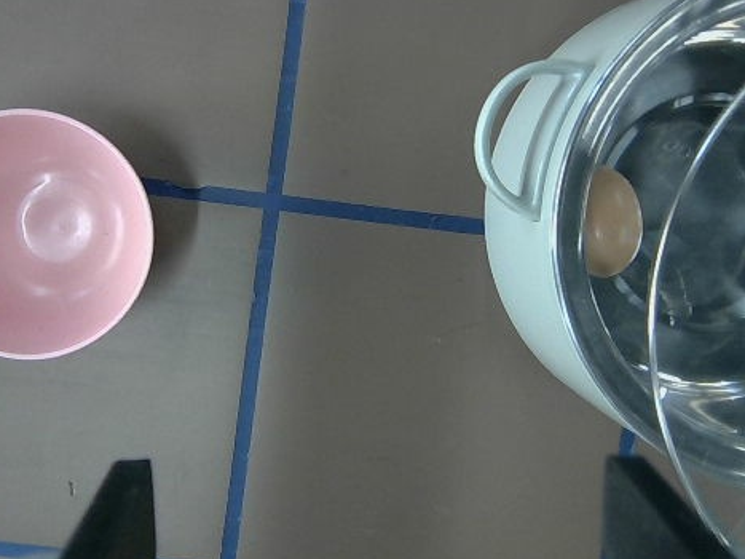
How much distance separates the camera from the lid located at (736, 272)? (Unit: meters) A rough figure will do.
0.42

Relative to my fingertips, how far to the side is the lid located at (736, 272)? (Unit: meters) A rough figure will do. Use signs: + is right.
0.23

